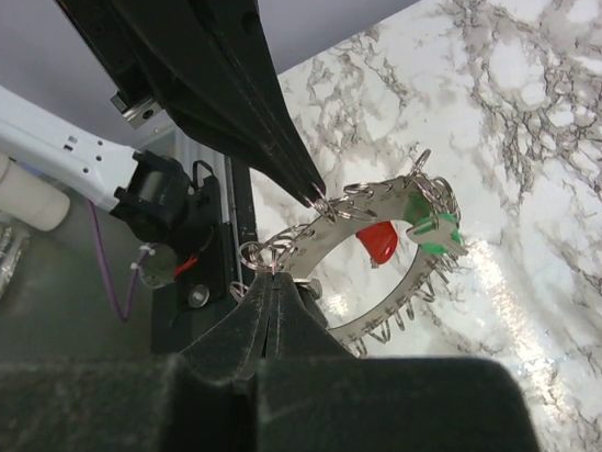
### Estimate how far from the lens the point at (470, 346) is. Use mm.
378 mm

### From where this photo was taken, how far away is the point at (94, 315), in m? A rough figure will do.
0.60 m

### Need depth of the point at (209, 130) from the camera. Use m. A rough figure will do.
0.21 m

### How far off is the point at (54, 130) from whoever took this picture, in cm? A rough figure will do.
42 cm

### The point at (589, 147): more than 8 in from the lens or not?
yes

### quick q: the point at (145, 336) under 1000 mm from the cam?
yes

